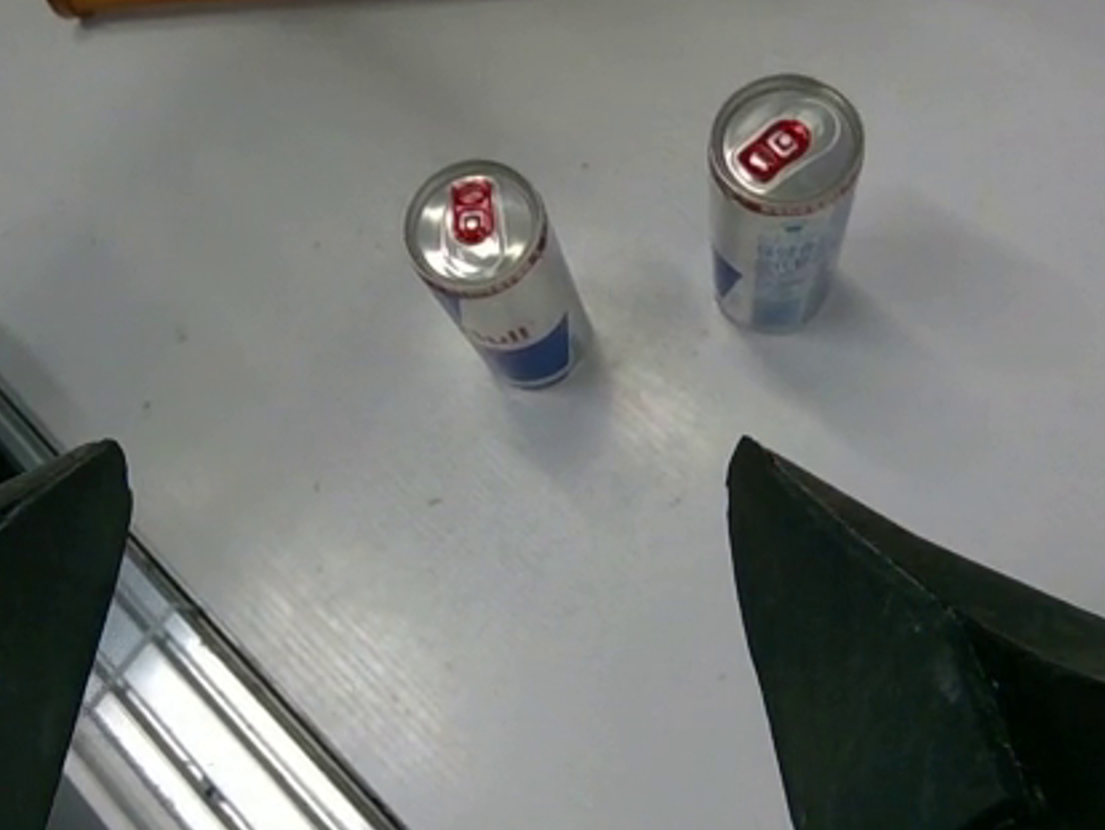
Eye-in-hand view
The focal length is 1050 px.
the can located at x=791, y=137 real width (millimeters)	48
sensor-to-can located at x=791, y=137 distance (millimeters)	359
